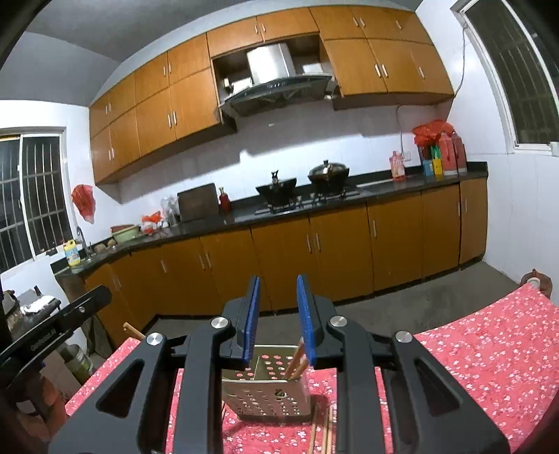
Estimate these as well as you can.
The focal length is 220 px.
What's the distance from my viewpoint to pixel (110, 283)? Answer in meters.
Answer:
1.260 m
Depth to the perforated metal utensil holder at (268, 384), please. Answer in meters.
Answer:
0.207 m
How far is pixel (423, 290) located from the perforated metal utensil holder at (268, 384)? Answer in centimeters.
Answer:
156.6 cm
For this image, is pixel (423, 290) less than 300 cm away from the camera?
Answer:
Yes
